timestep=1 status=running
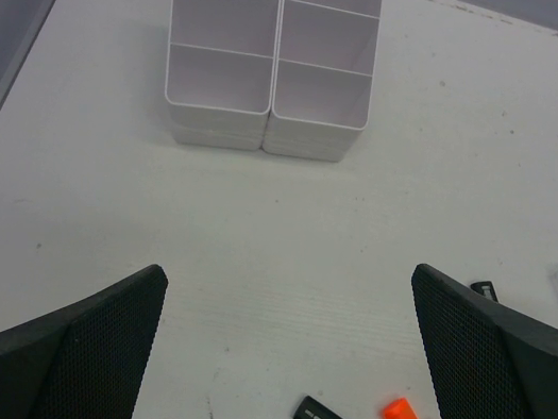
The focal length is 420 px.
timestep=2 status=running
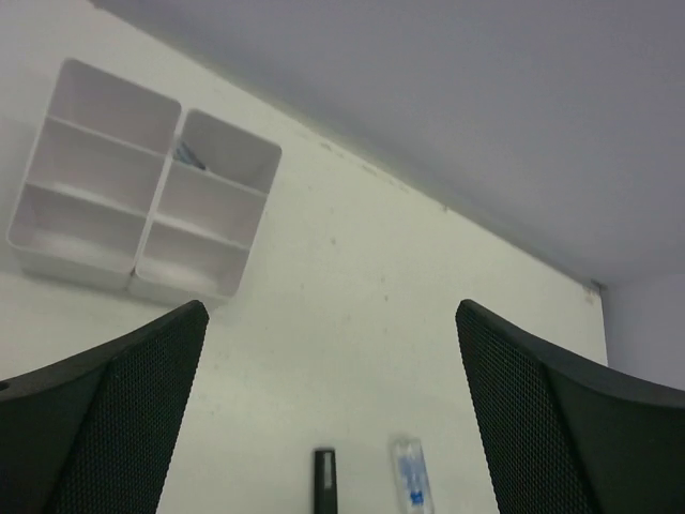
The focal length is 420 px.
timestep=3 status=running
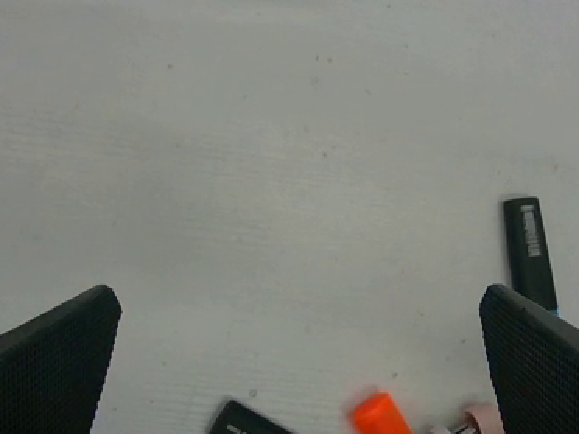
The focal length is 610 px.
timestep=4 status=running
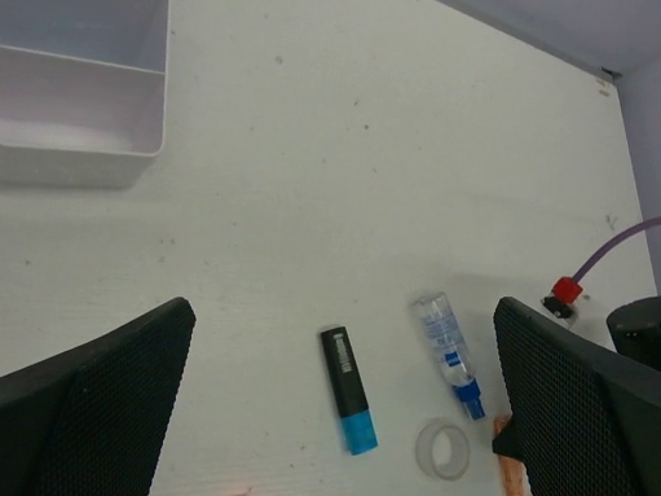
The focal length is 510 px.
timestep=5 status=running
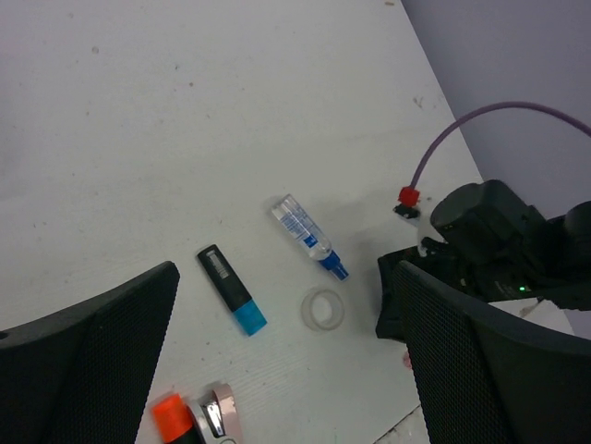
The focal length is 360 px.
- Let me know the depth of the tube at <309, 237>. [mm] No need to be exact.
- About 439 mm.
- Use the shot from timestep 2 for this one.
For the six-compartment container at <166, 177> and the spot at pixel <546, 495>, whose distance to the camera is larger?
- The six-compartment container at <166, 177>.
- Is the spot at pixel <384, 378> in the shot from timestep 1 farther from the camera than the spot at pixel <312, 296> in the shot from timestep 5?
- Nope.
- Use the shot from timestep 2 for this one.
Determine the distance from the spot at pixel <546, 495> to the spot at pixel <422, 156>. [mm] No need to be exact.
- About 629 mm.
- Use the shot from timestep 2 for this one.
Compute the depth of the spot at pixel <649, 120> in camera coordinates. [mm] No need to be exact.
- About 535 mm.
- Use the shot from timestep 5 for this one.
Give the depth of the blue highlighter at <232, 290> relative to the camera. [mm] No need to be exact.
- About 385 mm.
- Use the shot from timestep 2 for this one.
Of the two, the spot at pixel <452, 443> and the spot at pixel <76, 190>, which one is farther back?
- The spot at pixel <452, 443>.
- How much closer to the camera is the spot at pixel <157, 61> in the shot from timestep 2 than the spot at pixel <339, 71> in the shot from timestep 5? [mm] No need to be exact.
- 81 mm.
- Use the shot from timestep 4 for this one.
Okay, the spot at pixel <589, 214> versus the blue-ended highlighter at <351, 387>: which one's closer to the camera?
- The blue-ended highlighter at <351, 387>.
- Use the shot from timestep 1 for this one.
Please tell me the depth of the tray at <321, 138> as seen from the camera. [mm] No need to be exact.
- About 413 mm.
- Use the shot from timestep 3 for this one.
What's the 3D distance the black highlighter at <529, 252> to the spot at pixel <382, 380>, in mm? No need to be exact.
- About 123 mm.
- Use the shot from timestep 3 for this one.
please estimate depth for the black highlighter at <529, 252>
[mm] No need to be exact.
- About 374 mm.
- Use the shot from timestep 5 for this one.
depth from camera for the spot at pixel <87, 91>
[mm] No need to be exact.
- About 387 mm.
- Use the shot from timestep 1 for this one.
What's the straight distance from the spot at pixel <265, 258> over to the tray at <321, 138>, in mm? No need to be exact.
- About 131 mm.
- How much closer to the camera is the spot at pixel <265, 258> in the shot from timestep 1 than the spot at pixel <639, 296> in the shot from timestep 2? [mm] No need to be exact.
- 461 mm.
